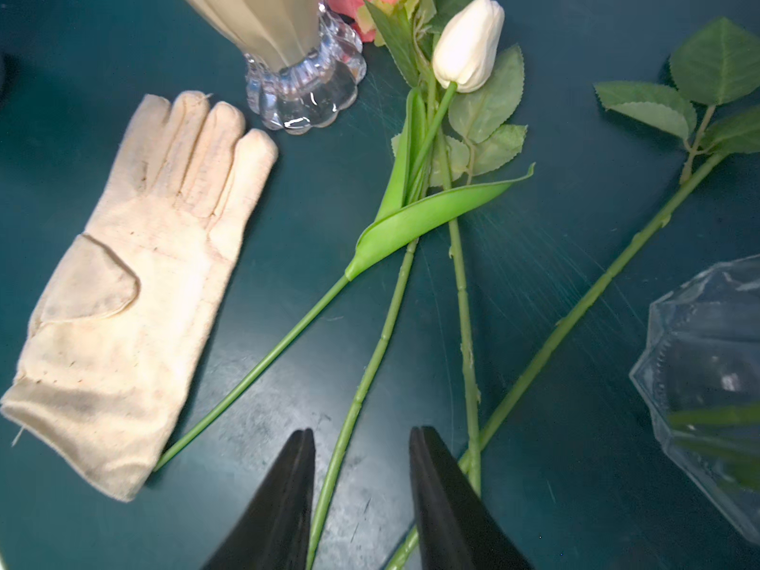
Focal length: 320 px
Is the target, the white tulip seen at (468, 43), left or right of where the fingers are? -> right
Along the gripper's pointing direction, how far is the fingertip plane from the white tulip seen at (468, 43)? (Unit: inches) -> 6.0
